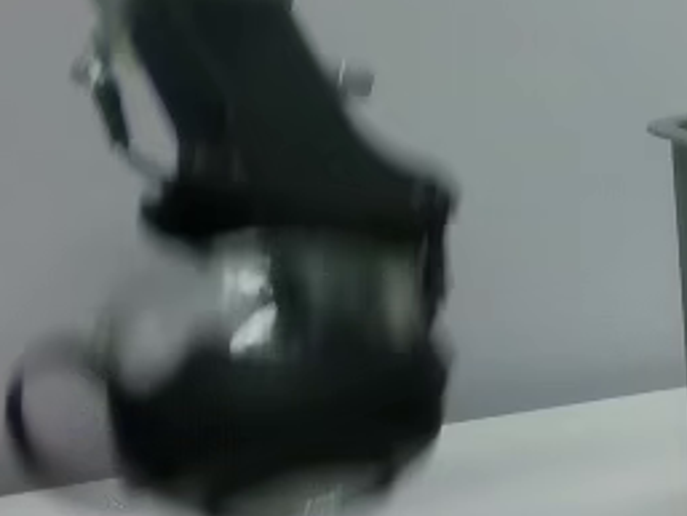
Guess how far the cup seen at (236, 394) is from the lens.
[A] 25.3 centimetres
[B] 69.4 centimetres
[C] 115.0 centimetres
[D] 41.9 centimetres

D

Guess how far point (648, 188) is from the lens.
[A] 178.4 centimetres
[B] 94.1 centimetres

B

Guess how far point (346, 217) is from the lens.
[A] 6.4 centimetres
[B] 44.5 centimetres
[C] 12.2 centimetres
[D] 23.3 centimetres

B

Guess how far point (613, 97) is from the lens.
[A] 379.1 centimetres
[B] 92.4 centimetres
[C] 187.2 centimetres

B

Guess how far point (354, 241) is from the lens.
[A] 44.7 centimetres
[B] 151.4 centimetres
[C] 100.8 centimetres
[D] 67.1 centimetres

A

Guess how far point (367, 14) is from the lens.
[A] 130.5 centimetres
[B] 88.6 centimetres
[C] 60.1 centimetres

B

